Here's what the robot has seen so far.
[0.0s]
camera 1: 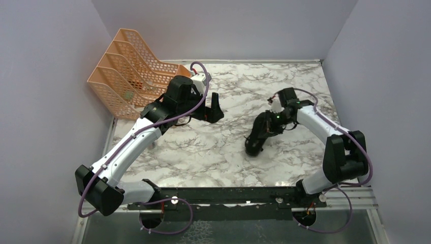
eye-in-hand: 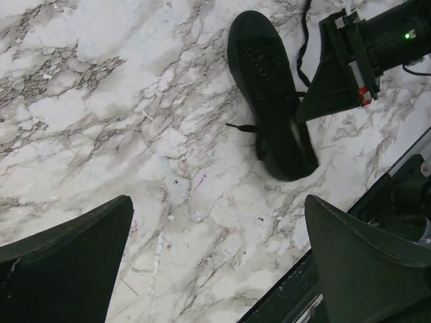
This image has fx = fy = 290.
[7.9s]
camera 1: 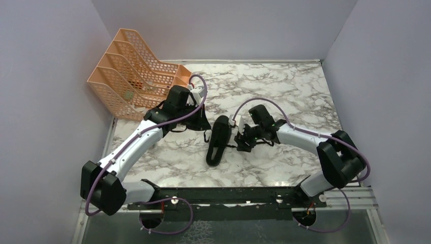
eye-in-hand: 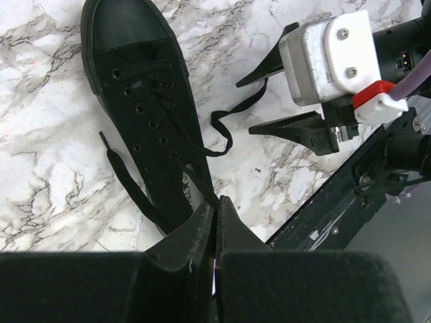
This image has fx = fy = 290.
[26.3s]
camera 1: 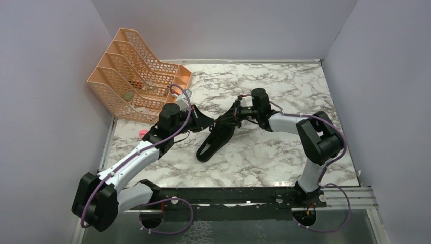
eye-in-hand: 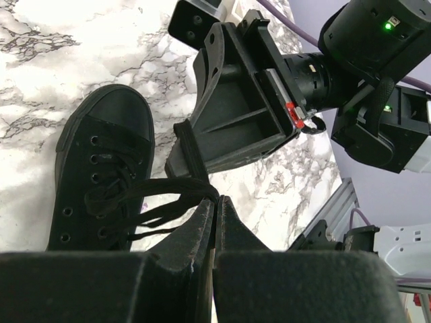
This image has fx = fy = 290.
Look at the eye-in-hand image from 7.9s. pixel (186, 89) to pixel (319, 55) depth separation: 5 inches
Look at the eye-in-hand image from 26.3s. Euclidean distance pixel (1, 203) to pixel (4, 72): 4 inches
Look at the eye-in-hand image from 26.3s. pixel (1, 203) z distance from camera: 9 inches
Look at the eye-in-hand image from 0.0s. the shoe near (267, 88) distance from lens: 16 inches
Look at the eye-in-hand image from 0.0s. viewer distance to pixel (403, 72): 22 inches
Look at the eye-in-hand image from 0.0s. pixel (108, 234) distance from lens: 5 inches
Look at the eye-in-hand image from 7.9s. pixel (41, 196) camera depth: 10 inches
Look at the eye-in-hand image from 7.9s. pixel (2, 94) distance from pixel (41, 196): 3 inches
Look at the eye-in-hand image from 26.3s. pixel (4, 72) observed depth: 10 inches
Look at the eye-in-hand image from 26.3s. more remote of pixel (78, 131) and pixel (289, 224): pixel (289, 224)
